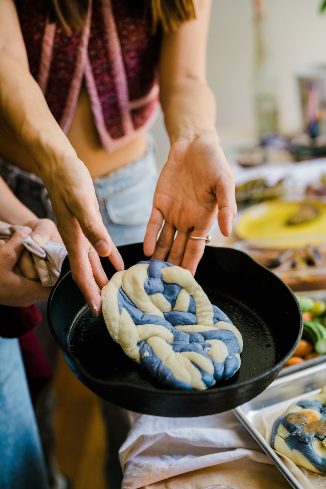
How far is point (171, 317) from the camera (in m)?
0.66
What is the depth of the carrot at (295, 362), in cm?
82.4
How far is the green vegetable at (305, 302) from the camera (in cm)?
96.7
